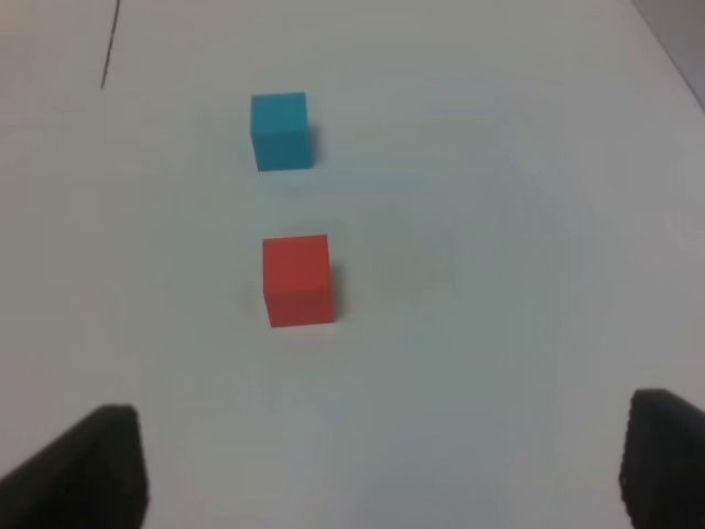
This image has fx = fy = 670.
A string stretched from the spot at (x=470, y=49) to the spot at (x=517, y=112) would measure 9.2 cm.
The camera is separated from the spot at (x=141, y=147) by 51.9 cm.
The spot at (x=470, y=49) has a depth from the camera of 60.0 cm.
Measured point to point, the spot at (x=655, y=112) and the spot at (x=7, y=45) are 55.8 cm apart.
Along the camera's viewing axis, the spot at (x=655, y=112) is 54.5 cm out.
